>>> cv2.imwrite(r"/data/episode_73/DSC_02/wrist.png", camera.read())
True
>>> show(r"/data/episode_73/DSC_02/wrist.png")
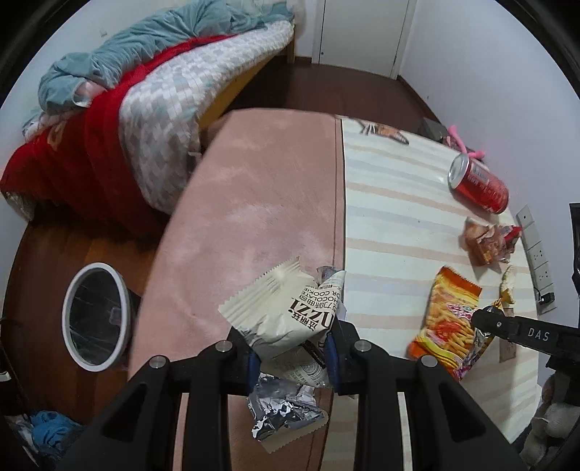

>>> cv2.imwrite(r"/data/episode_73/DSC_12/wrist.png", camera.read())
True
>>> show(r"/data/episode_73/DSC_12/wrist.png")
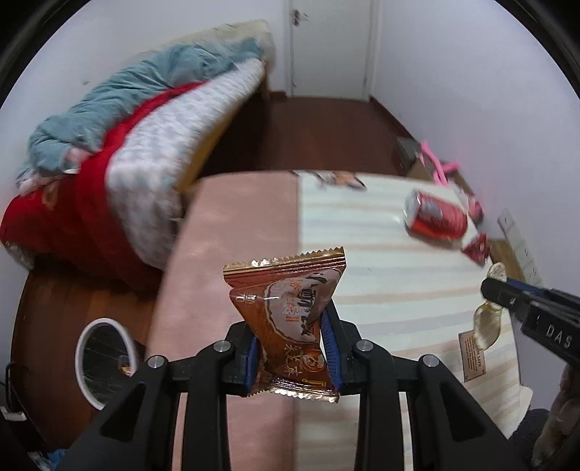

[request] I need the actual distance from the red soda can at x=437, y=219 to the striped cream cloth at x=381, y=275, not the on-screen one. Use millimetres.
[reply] roughly 134mm
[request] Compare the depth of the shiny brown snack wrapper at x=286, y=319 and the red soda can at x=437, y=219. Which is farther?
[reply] the red soda can
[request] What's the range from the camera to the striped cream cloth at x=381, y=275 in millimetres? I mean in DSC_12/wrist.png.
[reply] roughly 298mm
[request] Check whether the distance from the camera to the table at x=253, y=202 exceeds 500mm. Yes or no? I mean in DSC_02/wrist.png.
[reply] no
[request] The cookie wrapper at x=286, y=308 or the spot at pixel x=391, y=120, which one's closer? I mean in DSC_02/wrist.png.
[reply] the cookie wrapper at x=286, y=308
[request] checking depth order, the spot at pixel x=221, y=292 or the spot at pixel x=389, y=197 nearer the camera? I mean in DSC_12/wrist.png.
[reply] the spot at pixel x=221, y=292
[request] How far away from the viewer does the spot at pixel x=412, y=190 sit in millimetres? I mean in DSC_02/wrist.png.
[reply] roughly 275mm
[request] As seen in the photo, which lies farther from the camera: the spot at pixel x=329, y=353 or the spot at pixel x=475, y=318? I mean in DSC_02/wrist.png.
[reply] the spot at pixel x=475, y=318
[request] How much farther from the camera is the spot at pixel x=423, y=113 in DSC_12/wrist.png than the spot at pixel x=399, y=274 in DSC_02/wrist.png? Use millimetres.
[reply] 956mm
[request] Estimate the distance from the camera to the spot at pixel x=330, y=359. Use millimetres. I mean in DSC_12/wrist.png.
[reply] roughly 81mm
